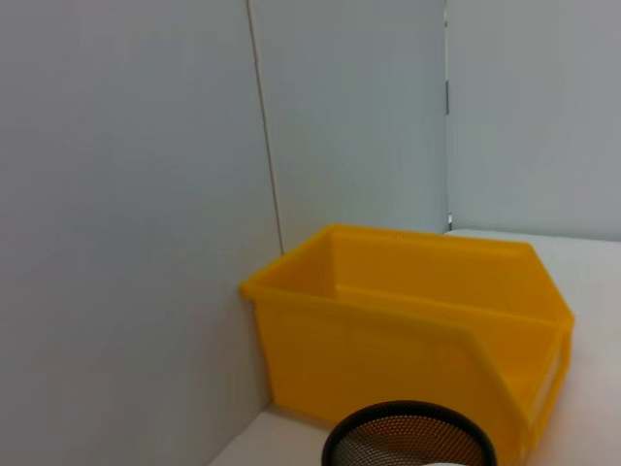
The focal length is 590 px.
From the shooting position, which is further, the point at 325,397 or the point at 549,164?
the point at 549,164

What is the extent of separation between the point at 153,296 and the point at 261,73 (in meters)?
0.189

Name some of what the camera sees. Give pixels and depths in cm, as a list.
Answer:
- trash can (417, 331): 37.6 cm

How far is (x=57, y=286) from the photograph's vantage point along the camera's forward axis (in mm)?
323

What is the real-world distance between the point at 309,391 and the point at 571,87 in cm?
49.0

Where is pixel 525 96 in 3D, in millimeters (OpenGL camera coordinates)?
(271, 171, -731)

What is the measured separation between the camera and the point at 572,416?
44.9 cm

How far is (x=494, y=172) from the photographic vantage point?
785 mm

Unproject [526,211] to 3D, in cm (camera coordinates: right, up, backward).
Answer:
(29.3, 3.2, -78.3)

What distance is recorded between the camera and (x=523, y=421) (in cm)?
36.0

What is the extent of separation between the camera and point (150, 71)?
361mm

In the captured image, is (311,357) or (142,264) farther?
(311,357)

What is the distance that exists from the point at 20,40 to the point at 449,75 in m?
0.589

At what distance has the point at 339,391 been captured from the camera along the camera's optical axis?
1.449ft

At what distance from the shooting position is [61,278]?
0.324m

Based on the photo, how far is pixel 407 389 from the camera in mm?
403

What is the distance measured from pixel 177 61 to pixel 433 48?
43.8 cm

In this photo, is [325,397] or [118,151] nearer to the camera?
[118,151]
